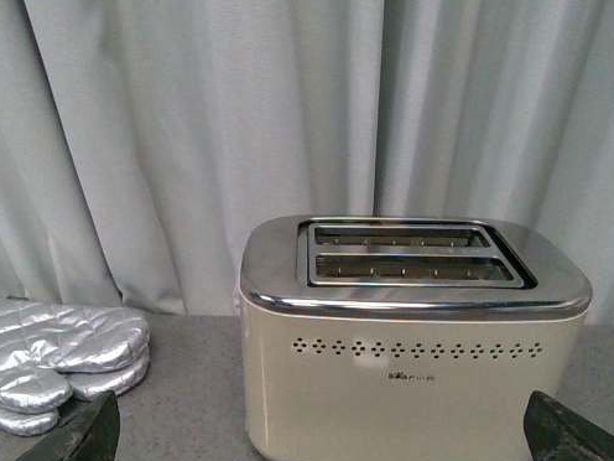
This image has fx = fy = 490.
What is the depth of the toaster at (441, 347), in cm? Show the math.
Physical size ≈ 23.0 cm
Opposite edges: (243, 344), (571, 349)
Size in the image = √((571 − 243)² + (349 − 344)²) = 328 px
Depth = focal length × physical size ÷ size in the image = 490 × 23.0 ÷ 328 = 34.4 cm
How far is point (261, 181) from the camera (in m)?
0.532
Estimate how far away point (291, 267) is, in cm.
36.3
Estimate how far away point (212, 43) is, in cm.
45.8
